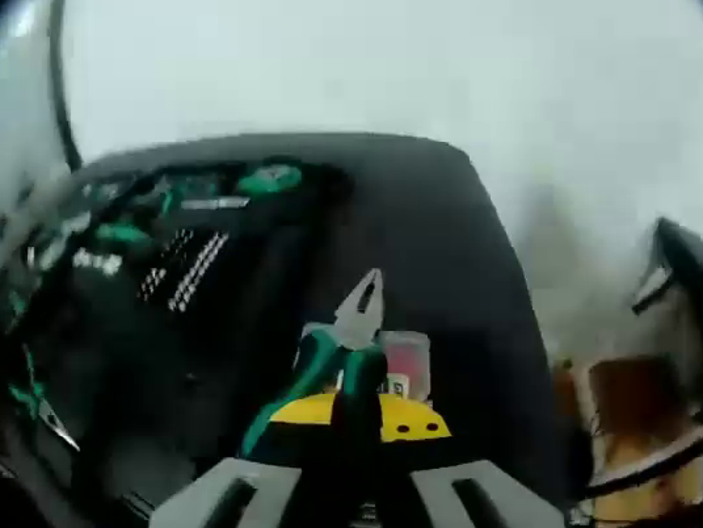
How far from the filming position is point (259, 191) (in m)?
0.253

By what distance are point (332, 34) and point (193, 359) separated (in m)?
0.518

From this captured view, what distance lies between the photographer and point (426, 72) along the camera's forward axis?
39.3cm

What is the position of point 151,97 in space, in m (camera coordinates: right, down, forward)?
(-0.503, -0.412, 0.462)

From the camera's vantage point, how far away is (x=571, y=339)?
0.748m

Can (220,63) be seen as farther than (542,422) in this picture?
Yes

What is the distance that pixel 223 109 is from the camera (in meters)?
0.490

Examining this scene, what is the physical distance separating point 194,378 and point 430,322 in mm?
145

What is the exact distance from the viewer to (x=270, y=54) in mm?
401

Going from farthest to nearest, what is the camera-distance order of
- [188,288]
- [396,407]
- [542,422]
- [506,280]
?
[506,280], [188,288], [542,422], [396,407]

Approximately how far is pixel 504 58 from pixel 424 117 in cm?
20.1

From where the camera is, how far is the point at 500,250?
0.234m

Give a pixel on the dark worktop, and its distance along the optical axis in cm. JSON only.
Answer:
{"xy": [443, 242], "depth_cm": 22.9}

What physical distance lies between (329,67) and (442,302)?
46.1cm

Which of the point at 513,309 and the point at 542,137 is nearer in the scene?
the point at 513,309

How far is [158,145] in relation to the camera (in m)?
0.531

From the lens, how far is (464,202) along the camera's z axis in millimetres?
288

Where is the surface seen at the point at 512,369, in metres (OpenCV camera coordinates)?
(0.103, 0.068, 0.148)

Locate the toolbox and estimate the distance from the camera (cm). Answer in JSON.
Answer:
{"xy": [142, 255], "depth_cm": 19.4}
